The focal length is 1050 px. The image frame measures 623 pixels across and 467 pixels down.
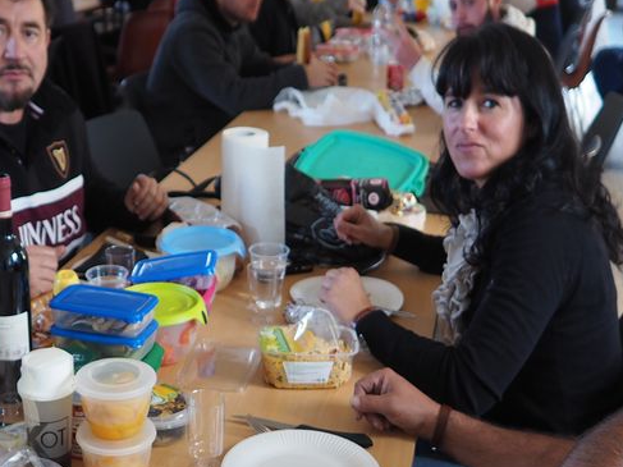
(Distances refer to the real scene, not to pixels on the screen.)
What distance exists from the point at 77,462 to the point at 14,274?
11.7 inches

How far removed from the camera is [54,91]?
7.92 feet

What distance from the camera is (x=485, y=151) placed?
1968mm

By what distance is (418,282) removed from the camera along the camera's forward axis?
2285mm

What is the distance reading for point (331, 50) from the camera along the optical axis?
5.10m

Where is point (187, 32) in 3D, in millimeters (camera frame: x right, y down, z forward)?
(-463, -745, 3887)

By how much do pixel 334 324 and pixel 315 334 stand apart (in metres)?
0.05

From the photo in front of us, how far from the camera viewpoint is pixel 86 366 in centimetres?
143

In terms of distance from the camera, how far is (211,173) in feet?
9.86

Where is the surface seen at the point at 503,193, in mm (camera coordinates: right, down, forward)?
(347, -71, 1937)

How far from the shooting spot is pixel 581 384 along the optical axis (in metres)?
1.93

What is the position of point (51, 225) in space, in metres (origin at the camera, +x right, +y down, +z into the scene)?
(-0.59, -0.02, 2.34)

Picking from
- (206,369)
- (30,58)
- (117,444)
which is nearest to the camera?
(117,444)

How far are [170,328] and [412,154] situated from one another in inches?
57.2

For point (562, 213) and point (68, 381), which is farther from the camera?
point (562, 213)

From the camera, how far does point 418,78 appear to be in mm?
4011

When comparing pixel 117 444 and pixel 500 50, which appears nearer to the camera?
pixel 117 444

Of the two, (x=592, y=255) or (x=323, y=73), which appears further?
(x=323, y=73)

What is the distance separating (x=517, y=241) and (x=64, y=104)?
1.15 metres

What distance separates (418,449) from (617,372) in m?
0.41

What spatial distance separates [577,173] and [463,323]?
0.35 m

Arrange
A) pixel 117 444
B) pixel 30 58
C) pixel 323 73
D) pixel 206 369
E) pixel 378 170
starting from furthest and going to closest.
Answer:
pixel 323 73 → pixel 378 170 → pixel 30 58 → pixel 206 369 → pixel 117 444

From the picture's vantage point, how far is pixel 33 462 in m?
1.37
